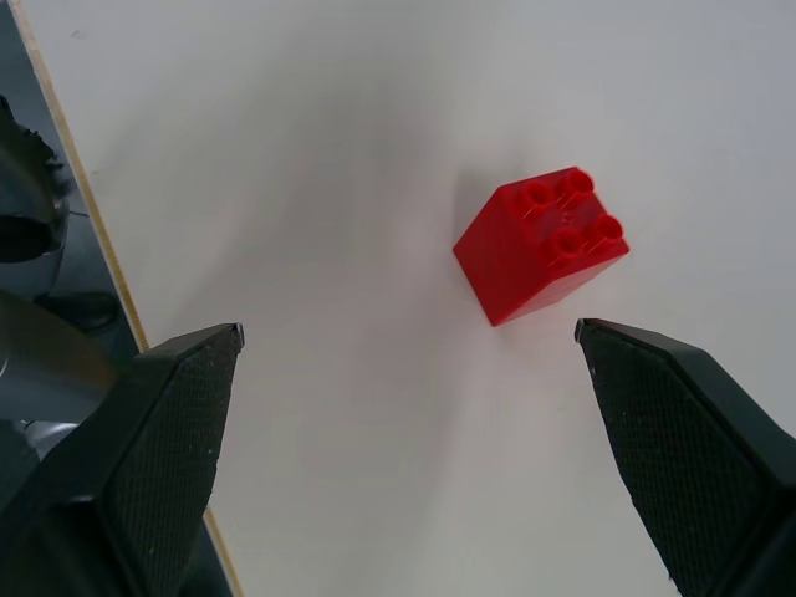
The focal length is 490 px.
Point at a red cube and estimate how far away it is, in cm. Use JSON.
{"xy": [542, 236], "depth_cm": 13.2}
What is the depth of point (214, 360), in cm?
8.8
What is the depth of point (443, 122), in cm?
19.3
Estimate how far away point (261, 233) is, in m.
0.156
